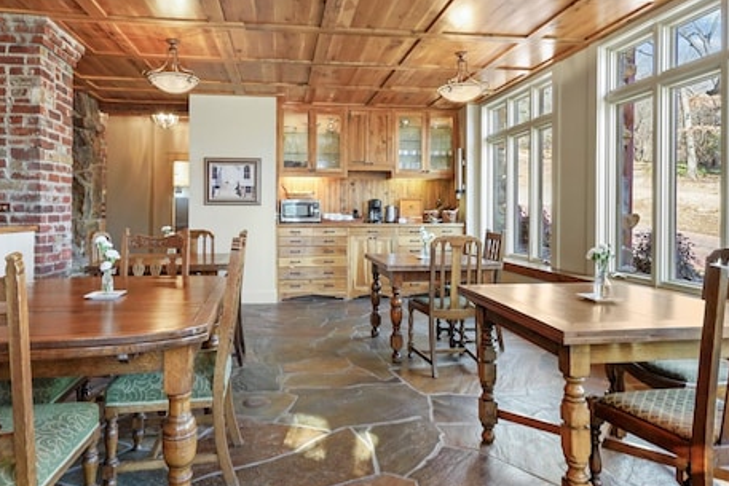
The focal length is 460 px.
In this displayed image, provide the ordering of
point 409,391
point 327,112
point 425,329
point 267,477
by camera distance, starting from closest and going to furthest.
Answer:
point 267,477 < point 409,391 < point 425,329 < point 327,112

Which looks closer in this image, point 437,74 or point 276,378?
point 276,378

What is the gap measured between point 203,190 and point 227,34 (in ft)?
7.53

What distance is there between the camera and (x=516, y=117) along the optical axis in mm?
5498

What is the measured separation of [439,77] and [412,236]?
2059mm

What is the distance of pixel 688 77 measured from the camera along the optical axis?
3.21 meters

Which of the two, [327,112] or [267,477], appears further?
[327,112]

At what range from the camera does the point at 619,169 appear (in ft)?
12.9

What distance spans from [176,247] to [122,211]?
18.4ft

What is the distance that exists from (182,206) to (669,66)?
278 inches

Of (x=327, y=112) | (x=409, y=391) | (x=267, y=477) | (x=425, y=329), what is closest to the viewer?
(x=267, y=477)

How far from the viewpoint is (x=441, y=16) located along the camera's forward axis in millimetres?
3359

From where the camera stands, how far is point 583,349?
1665 millimetres

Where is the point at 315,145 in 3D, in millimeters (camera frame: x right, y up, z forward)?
(-678, 1323, 6074)

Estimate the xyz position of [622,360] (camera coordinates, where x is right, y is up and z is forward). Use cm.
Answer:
(90, -41, 171)

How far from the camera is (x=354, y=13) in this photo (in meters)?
3.23

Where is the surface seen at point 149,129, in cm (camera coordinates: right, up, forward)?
(-385, 203, 782)

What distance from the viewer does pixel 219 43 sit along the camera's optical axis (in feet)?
12.3

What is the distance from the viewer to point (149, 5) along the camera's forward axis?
3.00m

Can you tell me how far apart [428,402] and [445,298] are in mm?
899

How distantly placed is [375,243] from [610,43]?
10.8 ft

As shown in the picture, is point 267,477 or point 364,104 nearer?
point 267,477

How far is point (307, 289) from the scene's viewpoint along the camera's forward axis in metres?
5.80
